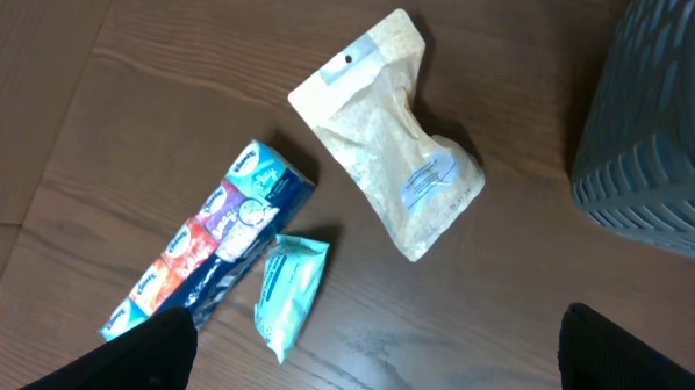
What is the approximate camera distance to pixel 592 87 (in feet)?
1.259

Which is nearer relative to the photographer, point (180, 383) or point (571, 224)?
point (180, 383)

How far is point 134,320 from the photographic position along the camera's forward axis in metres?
0.391

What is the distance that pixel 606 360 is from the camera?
75mm

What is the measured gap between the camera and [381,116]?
381 mm

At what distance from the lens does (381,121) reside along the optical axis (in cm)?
38.2

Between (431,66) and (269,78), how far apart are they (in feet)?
0.639

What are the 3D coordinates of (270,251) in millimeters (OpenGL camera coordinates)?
(-81, -59, -395)

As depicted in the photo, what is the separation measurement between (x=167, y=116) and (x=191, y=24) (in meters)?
0.128

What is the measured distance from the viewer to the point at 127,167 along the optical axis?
1.599ft

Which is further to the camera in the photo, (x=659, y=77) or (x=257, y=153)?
(x=257, y=153)

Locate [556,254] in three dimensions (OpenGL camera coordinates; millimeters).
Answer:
(205, -59, -369)

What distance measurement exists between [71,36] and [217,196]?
0.332 metres

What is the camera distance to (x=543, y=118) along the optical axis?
1.278 feet

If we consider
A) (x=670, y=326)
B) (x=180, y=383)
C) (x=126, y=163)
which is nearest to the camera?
(x=180, y=383)

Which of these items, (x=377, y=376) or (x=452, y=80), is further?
(x=452, y=80)

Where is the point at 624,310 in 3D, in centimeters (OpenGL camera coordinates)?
(26.0, -10.9, -35.0)

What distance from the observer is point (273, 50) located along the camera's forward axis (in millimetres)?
467

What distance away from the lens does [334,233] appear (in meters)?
0.418

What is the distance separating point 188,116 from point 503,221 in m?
0.394

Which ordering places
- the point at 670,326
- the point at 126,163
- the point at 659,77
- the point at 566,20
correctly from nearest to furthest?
the point at 659,77 < the point at 670,326 < the point at 566,20 < the point at 126,163

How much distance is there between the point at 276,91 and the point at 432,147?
0.217 meters

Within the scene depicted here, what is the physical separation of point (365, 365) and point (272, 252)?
0.499 feet
